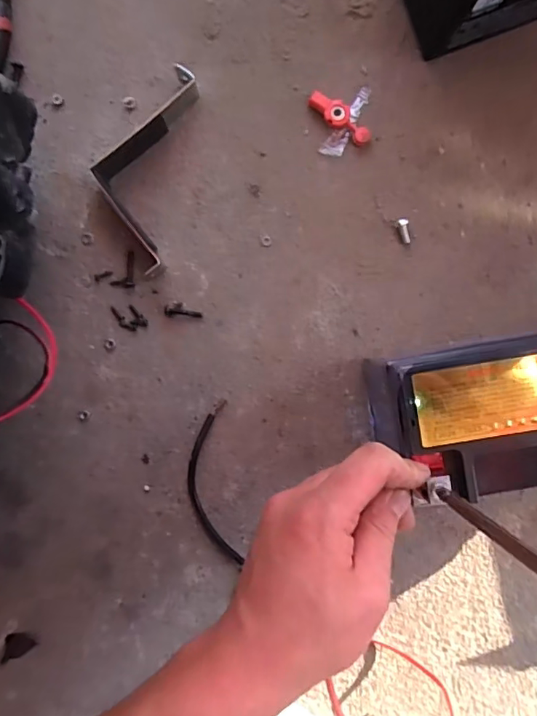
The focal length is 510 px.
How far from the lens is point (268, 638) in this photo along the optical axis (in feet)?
0.756

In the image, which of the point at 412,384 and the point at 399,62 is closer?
the point at 412,384

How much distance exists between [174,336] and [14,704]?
29.3 cm

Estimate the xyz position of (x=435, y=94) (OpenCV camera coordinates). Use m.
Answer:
(0.114, -0.180, 0.347)

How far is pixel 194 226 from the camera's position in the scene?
0.355 metres

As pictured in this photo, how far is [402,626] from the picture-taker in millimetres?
371

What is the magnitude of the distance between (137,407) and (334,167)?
217mm

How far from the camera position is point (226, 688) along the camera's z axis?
225 millimetres

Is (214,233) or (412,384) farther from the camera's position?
(214,233)

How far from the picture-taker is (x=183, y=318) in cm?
35.6

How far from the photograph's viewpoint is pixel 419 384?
271 millimetres

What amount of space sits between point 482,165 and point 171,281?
0.755 feet

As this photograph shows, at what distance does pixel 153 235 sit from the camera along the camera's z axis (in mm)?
354

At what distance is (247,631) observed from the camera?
236 millimetres

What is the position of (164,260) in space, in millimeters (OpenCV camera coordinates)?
(-73, -68, 354)

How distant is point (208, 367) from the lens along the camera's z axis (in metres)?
0.362

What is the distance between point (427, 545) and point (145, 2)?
16.66 inches

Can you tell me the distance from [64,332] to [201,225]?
0.122 meters

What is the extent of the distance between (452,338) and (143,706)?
0.284 metres

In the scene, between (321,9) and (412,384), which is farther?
(321,9)

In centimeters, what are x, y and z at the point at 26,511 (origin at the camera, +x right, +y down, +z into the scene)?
(-17.3, 10.9, 36.4)
